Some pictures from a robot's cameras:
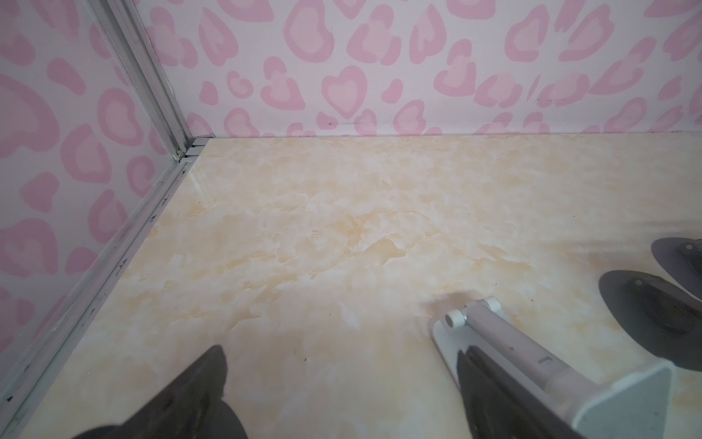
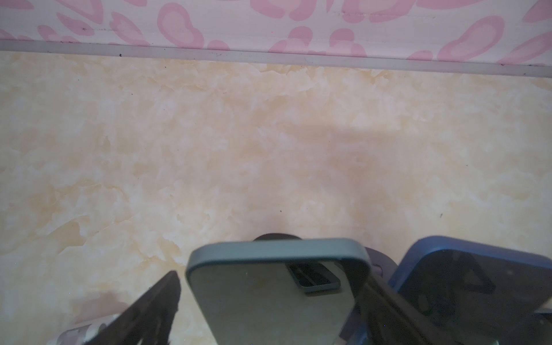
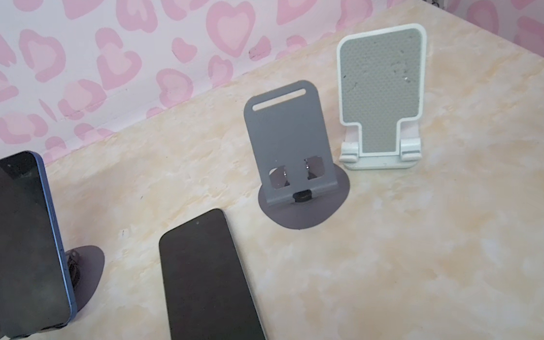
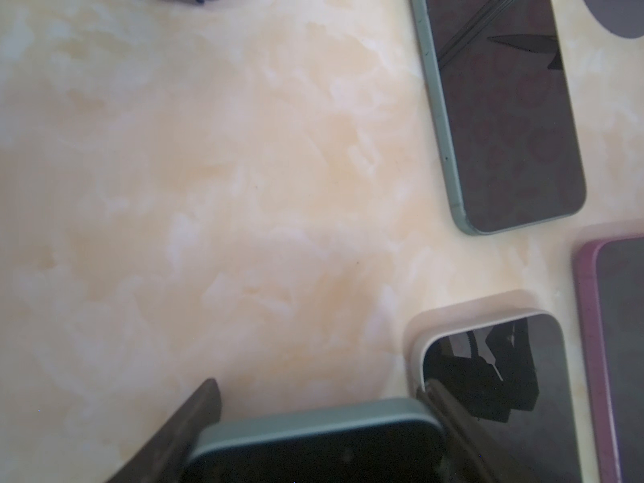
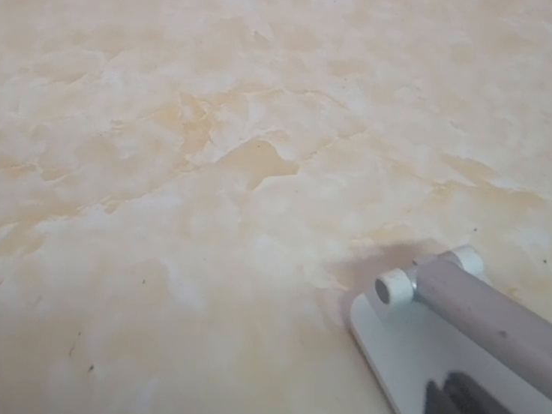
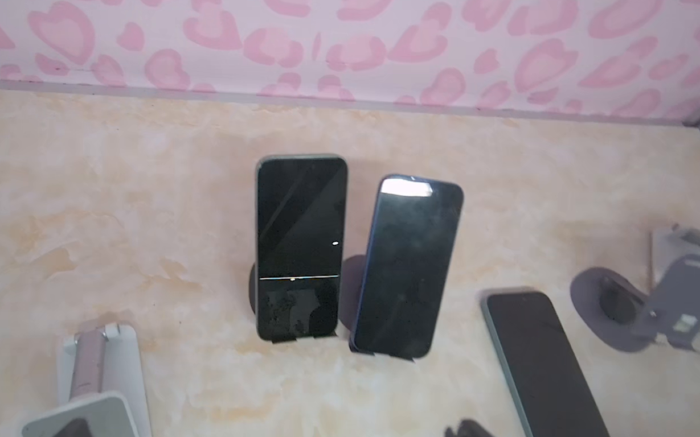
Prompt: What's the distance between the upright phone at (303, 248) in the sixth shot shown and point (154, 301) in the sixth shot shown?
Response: 15.8 centimetres

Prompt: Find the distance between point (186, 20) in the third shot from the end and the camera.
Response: 9.7 centimetres

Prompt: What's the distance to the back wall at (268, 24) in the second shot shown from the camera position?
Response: 24.5 centimetres

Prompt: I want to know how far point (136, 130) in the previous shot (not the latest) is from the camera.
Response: 26.6 centimetres

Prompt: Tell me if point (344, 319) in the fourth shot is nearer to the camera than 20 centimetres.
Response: Yes

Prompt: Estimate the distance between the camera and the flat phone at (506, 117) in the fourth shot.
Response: 11.6 centimetres

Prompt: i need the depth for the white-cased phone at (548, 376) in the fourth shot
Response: 11.3 centimetres

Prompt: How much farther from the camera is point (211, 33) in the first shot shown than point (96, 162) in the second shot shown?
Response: 11.8 centimetres

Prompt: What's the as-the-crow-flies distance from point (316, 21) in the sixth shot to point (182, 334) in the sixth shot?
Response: 36.3 centimetres

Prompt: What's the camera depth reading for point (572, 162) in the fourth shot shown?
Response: 12.2 centimetres

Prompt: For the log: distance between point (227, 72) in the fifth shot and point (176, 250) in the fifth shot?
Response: 12.3 centimetres

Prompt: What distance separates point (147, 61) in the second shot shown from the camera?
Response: 26.1 centimetres

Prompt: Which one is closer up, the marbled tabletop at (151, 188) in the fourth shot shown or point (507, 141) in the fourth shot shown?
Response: The marbled tabletop at (151, 188) in the fourth shot shown

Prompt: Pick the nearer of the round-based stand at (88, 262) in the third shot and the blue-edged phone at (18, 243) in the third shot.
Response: The blue-edged phone

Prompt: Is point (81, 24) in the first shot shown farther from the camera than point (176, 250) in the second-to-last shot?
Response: Yes

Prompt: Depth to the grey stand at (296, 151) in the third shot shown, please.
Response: 26.2 centimetres

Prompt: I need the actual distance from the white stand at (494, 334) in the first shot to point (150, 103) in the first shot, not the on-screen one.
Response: 50.6 centimetres

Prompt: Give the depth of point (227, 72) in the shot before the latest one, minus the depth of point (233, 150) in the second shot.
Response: 7.7 centimetres

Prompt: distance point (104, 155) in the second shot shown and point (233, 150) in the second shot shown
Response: 15.4 centimetres

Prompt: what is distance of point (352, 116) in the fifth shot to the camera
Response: 30.0 centimetres

